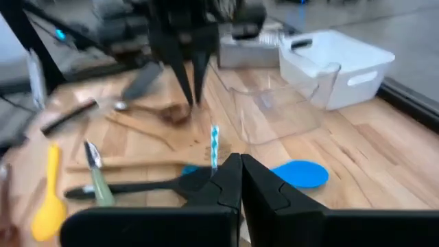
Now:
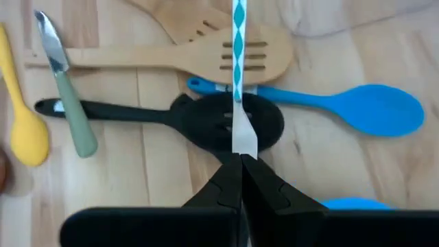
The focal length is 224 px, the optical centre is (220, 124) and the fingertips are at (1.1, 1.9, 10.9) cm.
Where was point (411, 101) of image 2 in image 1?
[318, 166]
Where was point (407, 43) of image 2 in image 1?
[311, 144]
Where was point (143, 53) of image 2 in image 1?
[154, 156]
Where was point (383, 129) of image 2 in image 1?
[307, 182]
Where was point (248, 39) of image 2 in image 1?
[220, 142]
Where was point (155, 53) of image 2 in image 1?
[161, 156]
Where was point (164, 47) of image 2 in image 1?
[168, 153]
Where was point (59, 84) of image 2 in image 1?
[94, 174]
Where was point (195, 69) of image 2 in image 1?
[187, 160]
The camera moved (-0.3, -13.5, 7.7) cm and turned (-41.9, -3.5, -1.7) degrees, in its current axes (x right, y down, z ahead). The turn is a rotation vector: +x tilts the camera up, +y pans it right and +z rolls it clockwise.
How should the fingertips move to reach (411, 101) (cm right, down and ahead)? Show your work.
Same point in image 1: (318, 166)
Lens distortion: small
Without the rotation = (318, 166) rotated by (41.9, 3.5, 1.7) degrees = (352, -10)
Disparity in y = -10 - 101 = -111 px
Pixels from centre = -10 - 124 = -134 px
Depth = (focal length * move down - pixels from centre * move ahead) / disparity = (224 * (-13.5) - (-134) * 7.7) / (-111) = (-3024 - (-1031.8)) / (-111) = -1992.2 / (-111) = 17.9 cm
Right of the camera ~ 15.5 cm
Down from the camera ~ -1.8 cm
From the fingertips = (right, down, depth) - fingertips = (15.5, -1.8, 17.9) - (1.1, 1.9, 10.9) = (14.4, -3.7, 7.0) cm
Would closing now pinch that exact spot? no
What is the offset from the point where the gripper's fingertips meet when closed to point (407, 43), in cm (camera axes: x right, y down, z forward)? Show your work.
Same point in image 1: (311, 144)
Lens distortion: small
Without the rotation = (311, 144) rotated by (41.9, 3.5, 1.7) degrees = (355, -42)
Disparity in y = -42 - 43 = -85 px
Pixels from centre = -42 - 124 = -166 px
Depth = (focal length * move down - pixels from centre * move ahead) / disparity = (224 * (-13.5) - (-166) * 7.7) / (-85) = (-3024 - (-1278.2)) / (-85) = -1745.8 / (-85) = 20.5 cm
Right of the camera ~ 17.3 cm
Down from the camera ~ -7.5 cm
From the fingertips = (right, down, depth) - fingertips = (17.3, -7.5, 20.5) - (1.1, 1.9, 10.9) = (16.2, -9.4, 9.6) cm
Would closing now pinch that exact spot? no
